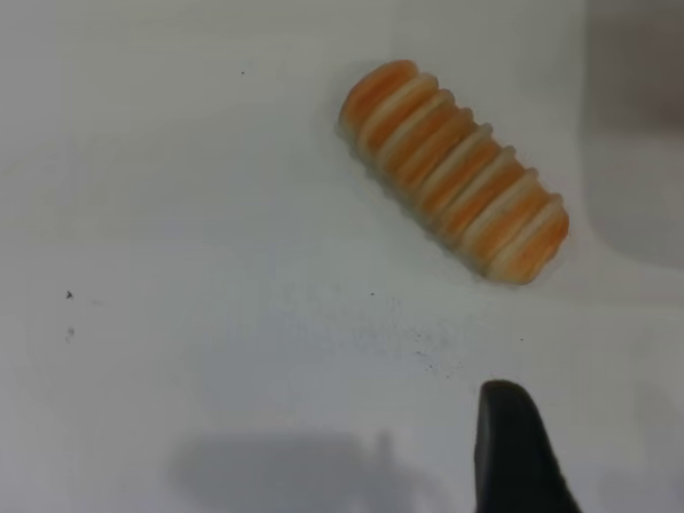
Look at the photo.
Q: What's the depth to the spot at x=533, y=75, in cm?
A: around 41.9cm
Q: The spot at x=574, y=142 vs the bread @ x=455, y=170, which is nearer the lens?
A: the bread @ x=455, y=170
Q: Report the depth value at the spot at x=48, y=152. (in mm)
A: around 376mm
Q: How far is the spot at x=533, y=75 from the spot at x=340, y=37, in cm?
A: around 11.6cm
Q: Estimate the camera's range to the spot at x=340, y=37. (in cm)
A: around 41.7cm
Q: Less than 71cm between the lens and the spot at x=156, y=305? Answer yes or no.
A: yes
